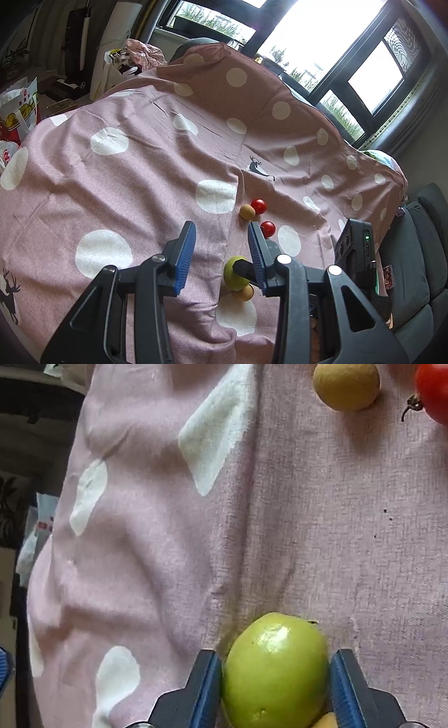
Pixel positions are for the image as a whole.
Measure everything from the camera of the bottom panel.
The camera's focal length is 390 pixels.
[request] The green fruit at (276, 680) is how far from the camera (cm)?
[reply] 10.8cm, roughly.
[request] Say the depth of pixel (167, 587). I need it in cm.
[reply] That's 19.0cm.
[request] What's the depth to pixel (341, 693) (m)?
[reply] Close to 0.095m.
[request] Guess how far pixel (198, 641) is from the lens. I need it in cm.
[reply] Roughly 14.0cm from the viewpoint.
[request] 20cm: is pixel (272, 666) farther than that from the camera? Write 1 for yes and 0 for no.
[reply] 0
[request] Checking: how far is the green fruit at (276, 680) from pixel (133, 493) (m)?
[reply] Best guess: 0.190m.
